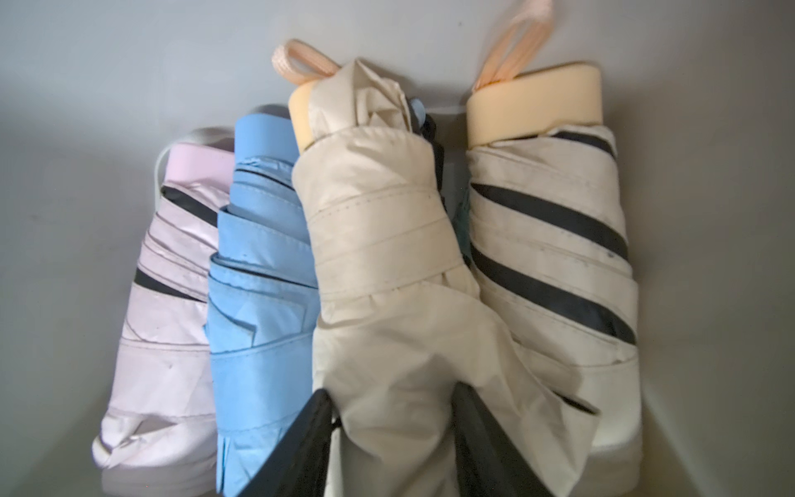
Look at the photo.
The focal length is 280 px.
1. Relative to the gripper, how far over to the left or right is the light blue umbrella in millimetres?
53 left
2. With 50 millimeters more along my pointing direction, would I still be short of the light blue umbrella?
no
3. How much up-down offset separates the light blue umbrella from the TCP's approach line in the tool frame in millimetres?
17 up
